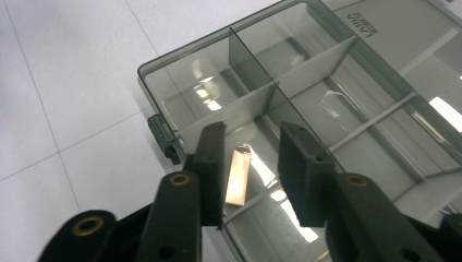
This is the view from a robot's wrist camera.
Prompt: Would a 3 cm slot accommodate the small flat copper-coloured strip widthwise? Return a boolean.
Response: True

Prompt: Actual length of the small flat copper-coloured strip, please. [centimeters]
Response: Judging from the image, the small flat copper-coloured strip is about 3.7 cm long.

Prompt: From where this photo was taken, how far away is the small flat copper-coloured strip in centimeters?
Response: The small flat copper-coloured strip sits 14.9 cm from the camera.

